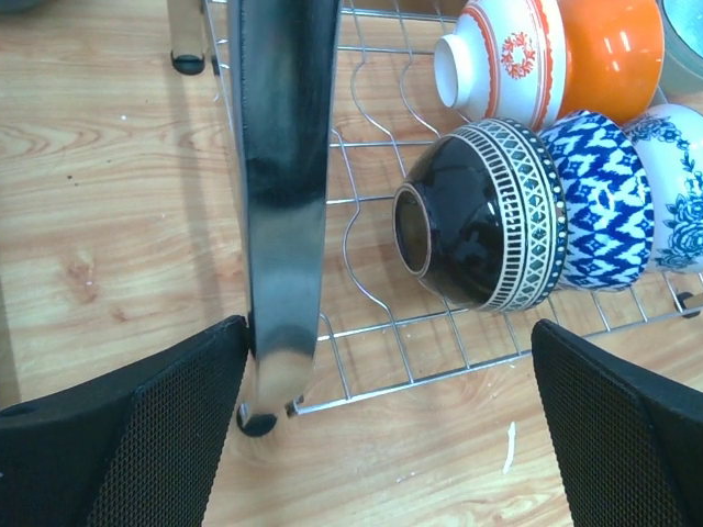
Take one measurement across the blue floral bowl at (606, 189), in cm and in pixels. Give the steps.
True size ≈ 10.4 cm
Edge pixels: (589, 112), (611, 289)
Size in pixels = √((611 - 589)² + (289 - 112)²) = 178 px
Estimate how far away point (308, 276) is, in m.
0.125
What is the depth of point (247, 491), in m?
0.260
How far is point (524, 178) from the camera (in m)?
0.224
